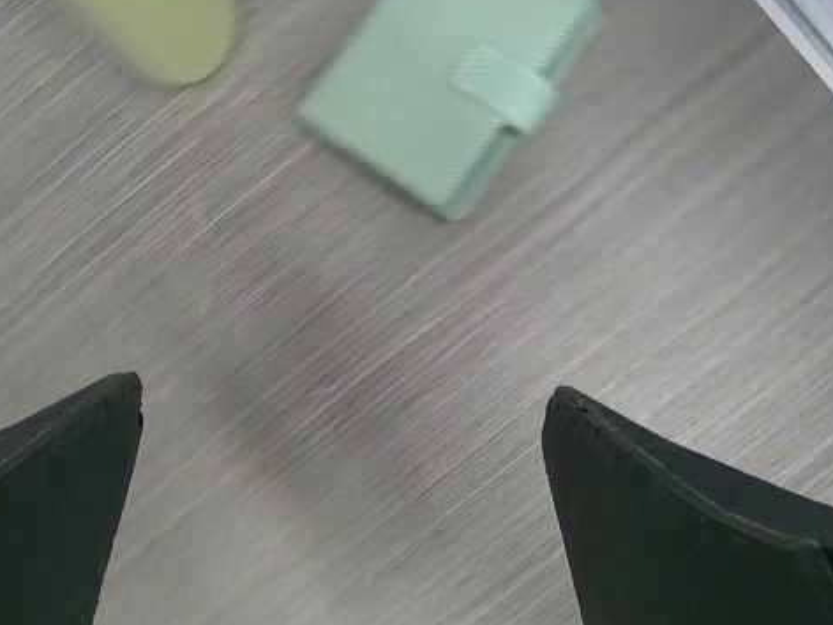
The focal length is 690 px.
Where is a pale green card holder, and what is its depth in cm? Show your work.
Location: (456, 62)
Edges: (377, 4), (539, 123)
Size in pixels = √((539 - 377)² + (123 - 4)²) = 201 px
True size ≈ 8.2 cm
Distance = focal length · true size / size in pixels = 690 · 8.2 / 201 = 28.1 cm
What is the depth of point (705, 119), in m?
0.284
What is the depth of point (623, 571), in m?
0.106
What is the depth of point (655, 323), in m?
0.280
